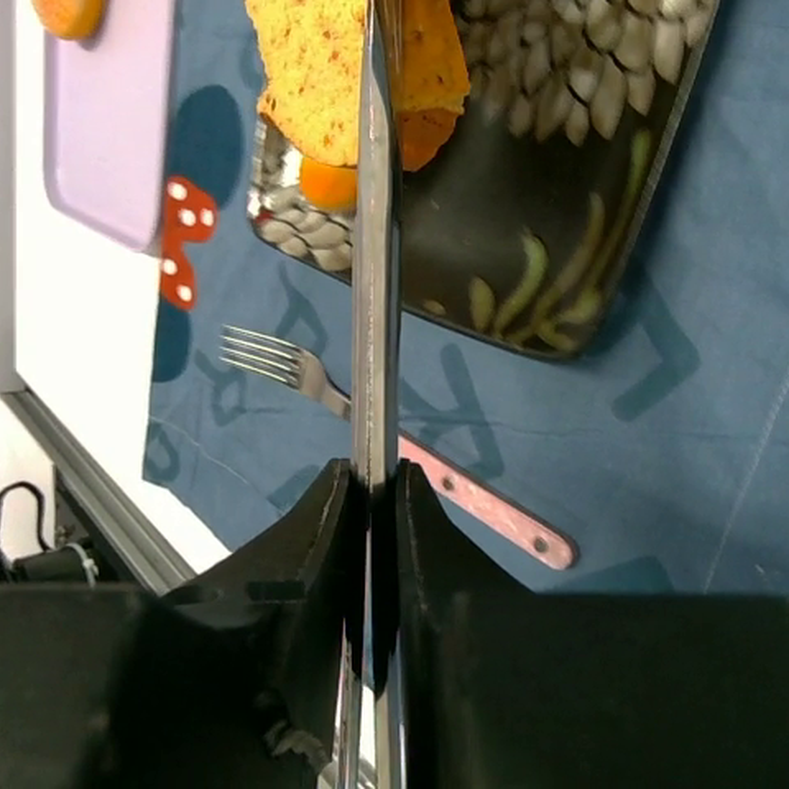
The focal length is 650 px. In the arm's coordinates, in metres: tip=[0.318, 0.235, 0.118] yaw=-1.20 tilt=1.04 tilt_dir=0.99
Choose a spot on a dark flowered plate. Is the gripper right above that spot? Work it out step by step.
Dark flowered plate: pixel (523, 217)
Going straight down, the gripper lands at: (594, 431)
Offset right in the image ≈ -0.025 m
Offset up in the image ≈ 0.073 m
Image right, in the arm's axes = (cos(yaw), sin(yaw)) = (cos(-1.20), sin(-1.20)) = (0.362, -0.932)
Image up, in the arm's axes = (-sin(yaw), cos(yaw)) = (0.932, 0.362)
Move = offset right · image right + offset up · image up = -0.025 · (0.362, -0.932) + 0.073 · (0.932, 0.362) = (0.059, 0.050) m
Goal = tip + move = (0.318, 0.235) + (0.059, 0.050) = (0.377, 0.285) m
Distance to move = √(0.059² + 0.050²) = 0.077 m
Lined up (within 0.02 m)? 0.077 ≥ 0.02, so no
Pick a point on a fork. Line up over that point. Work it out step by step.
Fork: pixel (263, 354)
Going straight down, the gripper lands at: (594, 431)
Offset right in the image ≈ -0.200 m
Offset up in the image ≈ 0.021 m
Image right, in the arm's axes = (cos(yaw), sin(yaw)) = (cos(-1.20), sin(-1.20)) = (0.362, -0.932)
Image up, in the arm's axes = (-sin(yaw), cos(yaw)) = (0.932, 0.362)
Move = offset right · image right + offset up · image up = -0.200 · (0.362, -0.932) + 0.021 · (0.932, 0.362) = (-0.053, 0.194) m
Goal = tip + move = (0.318, 0.235) + (-0.053, 0.194) = (0.265, 0.429) m
Distance to move = √((-0.053)² + 0.194²) = 0.201 m
Already lined up (within 0.02 m)? 0.201 ≥ 0.02, so no
